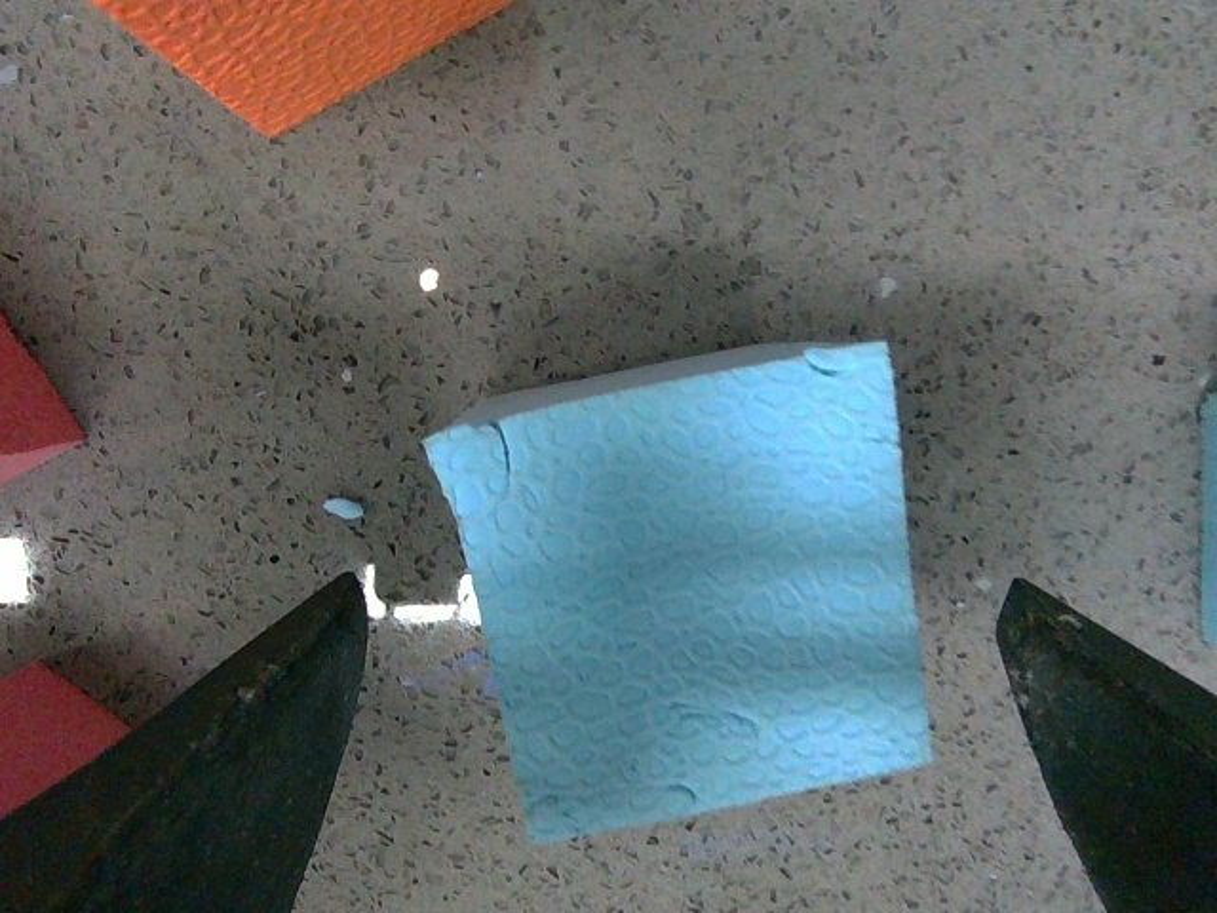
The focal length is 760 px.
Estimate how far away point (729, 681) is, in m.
0.100
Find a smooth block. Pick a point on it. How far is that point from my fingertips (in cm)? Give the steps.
Where the fingertips would meet: at (684, 605), depth ≈ 10.2 cm
Smooth block: at (687, 533), depth ≈ 9.7 cm
Forward = object depth - fingertip depth = 9.7 - 10.2 = -0.5 cm
Right of the fingertips ≈ 0.0 cm
Down from the fingertips ≈ -1.0 cm
Total distance = sqrt(forward^2 + right^2 + down^2) = sqrt((-0.5)^2 + 0.0^2 + (-1.0)^2) = 1.1 cm
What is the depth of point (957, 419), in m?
0.161
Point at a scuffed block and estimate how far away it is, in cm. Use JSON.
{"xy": [276, 61], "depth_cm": 12.0}
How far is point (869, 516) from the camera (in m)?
0.098
